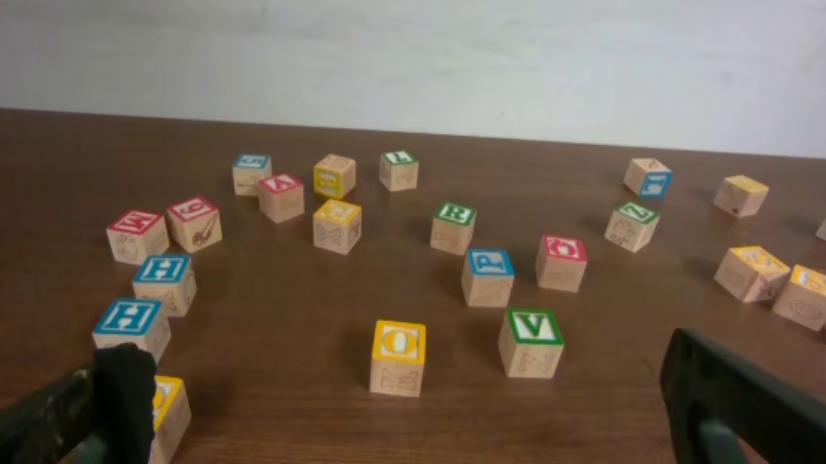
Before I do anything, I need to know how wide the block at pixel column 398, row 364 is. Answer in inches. About 1.2 inches.
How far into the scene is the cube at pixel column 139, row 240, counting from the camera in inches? The camera is 14.5 inches from the cube at pixel column 139, row 240.
